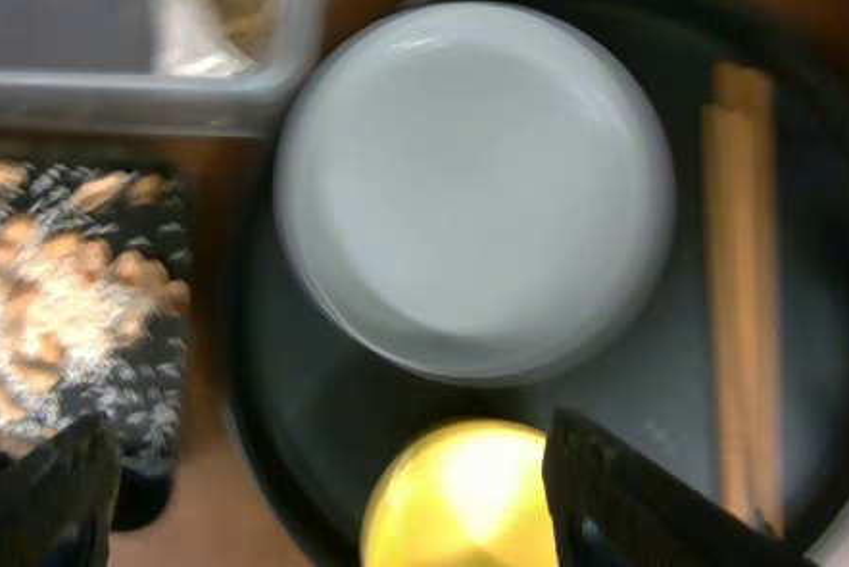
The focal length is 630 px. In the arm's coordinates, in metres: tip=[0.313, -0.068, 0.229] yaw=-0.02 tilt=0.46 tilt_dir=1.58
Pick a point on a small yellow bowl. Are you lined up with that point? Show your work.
Small yellow bowl: at (456, 512)
Where the gripper would land: (339, 292)
Gap right in the picture ≈ 0.064 m
Gap up in the picture ≈ -0.119 m
Picture right, in the arm's axes = (cos(yaw), sin(yaw)) = (cos(-0.02), sin(-0.02)) = (1.000, -0.020)
Picture up, in the arm's axes = (-sin(yaw), cos(yaw)) = (0.020, 1.000)
Move = gap right × picture right + gap up × picture up = 0.064 × (1.000, -0.020) + (-0.119) × (0.020, 1.000) = (0.062, -0.120) m
New position = tip + move = (0.313, -0.068) + (0.062, -0.120) = (0.375, -0.188) m
Length of the move = √(0.062² + (-0.120)²) = 0.135 m
Lined up (within 0.02 m)? 0.135 ≥ 0.02, so no
